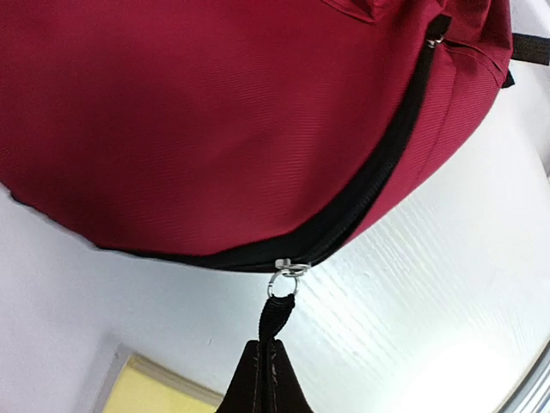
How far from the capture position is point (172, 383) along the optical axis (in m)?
0.127

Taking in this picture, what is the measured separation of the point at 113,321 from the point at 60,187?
0.243ft

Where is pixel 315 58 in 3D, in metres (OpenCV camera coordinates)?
(0.023, -0.069, 0.130)

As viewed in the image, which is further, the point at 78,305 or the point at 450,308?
the point at 450,308

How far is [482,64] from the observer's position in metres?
0.131

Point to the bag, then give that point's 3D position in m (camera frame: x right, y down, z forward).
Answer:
[216, 113], at (-0.023, -0.040, 0.127)

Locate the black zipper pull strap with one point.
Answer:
[277,314]

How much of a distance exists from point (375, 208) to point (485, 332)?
15.1 cm

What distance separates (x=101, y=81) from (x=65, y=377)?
0.169 m

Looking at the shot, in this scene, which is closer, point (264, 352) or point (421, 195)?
point (264, 352)

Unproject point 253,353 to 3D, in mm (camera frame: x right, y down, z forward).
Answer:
(-4, 46, 81)

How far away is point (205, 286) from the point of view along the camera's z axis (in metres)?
0.139

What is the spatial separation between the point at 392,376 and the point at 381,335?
0.110 feet

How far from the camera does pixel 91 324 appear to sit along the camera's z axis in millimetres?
130

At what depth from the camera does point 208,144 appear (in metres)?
0.126

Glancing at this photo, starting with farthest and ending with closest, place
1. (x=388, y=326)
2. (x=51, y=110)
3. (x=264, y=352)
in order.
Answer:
(x=388, y=326) → (x=51, y=110) → (x=264, y=352)

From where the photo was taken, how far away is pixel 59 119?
0.117 m

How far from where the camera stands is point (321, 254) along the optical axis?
0.432 feet

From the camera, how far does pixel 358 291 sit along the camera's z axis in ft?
0.489
